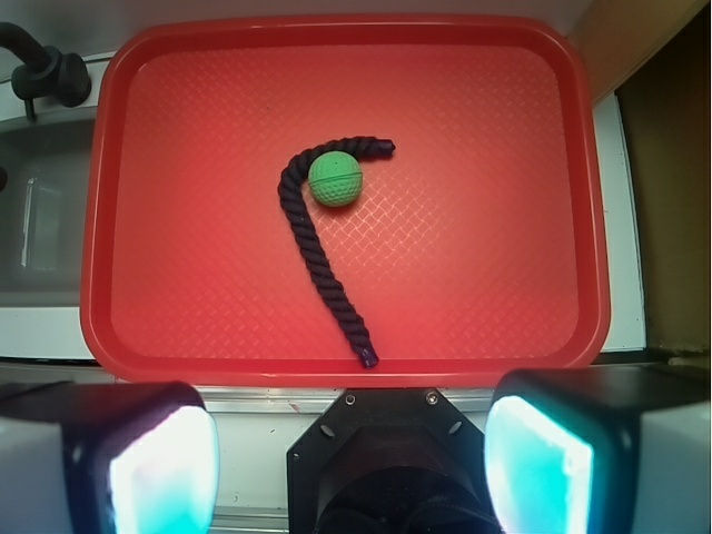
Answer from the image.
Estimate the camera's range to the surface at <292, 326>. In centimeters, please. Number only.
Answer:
29
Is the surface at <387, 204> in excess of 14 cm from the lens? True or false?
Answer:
True
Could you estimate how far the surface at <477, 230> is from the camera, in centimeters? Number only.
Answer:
29
